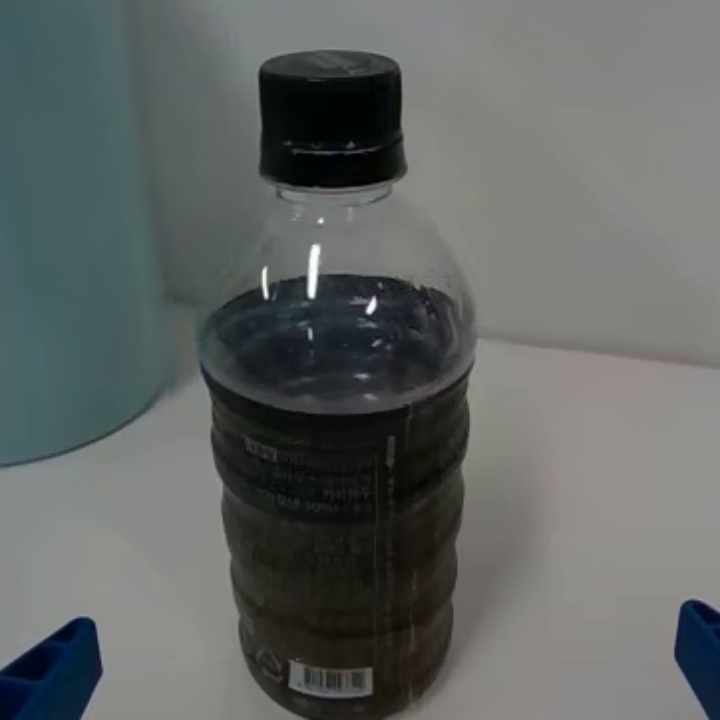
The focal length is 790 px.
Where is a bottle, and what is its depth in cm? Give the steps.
Position in the image: (333, 426)
Opposite edges: (207, 387), (468, 387)
Apparent size = 468 - 207 = 261 px
Real size ≈ 6.0 cm
Depth = focal length * real size / apparent size = 790 * 6.0 / 261 = 18.2 cm
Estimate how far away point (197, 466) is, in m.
0.335
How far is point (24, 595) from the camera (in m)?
0.274
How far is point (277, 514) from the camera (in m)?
0.185
